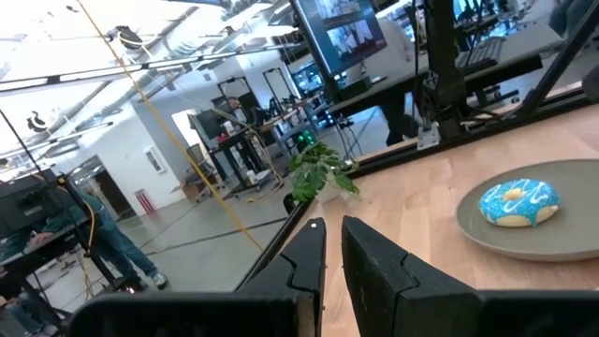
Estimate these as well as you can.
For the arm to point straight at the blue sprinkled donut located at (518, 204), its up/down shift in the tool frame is 10.7 cm down.
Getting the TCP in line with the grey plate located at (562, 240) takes 26.7 cm right and 12.2 cm down.
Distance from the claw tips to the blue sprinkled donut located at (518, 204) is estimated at 36.0 cm.
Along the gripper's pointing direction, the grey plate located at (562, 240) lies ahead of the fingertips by 17.9 cm.
